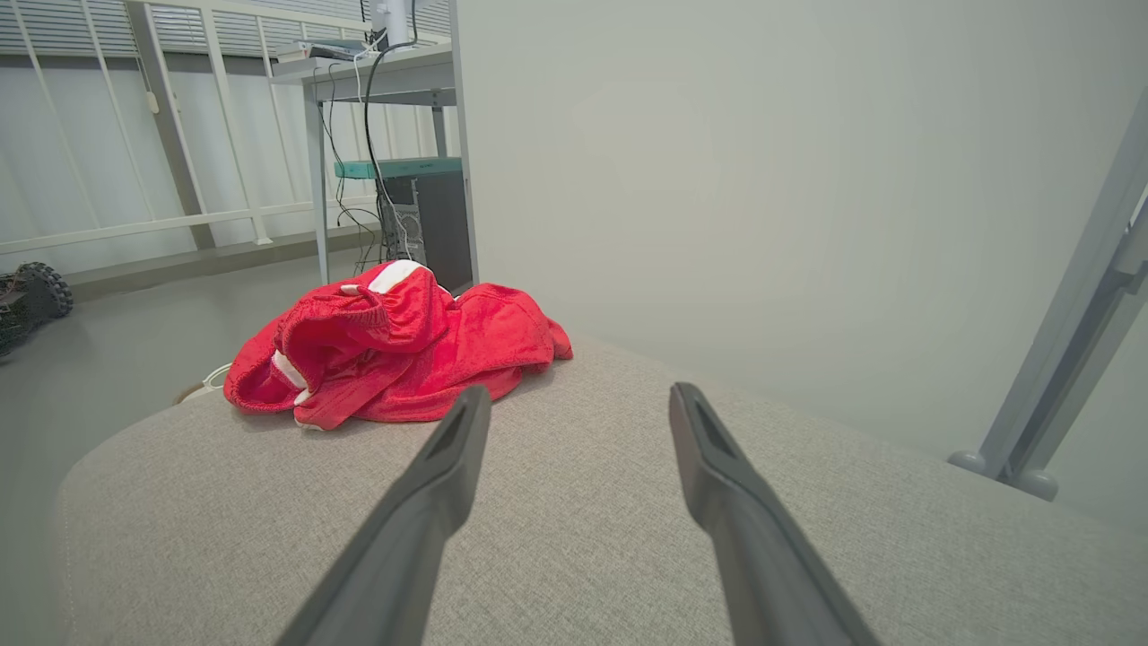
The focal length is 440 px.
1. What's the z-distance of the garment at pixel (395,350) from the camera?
About 345 mm from the camera.
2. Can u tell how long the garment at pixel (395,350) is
Approximately 262 mm.
